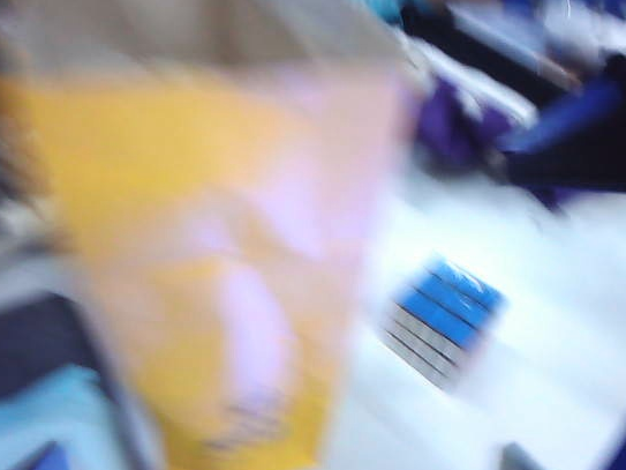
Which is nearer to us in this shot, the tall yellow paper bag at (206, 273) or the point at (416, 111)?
tall yellow paper bag at (206, 273)

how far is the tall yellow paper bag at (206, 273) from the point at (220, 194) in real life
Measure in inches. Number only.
1.4

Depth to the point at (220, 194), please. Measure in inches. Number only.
5.7

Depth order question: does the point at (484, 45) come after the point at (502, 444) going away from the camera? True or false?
true

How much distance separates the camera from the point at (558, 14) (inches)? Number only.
23.6

